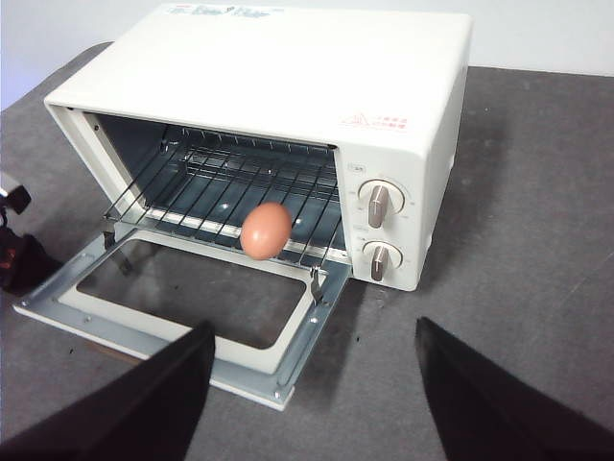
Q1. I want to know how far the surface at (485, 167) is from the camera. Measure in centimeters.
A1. 56 centimeters.

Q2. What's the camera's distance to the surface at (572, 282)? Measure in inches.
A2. 17 inches.

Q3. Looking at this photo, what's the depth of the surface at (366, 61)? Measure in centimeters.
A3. 38 centimeters.

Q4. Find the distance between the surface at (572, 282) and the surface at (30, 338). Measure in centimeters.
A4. 58 centimeters.

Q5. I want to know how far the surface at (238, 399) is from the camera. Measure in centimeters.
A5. 41 centimeters.

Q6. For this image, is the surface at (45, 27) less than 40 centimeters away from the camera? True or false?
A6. False.

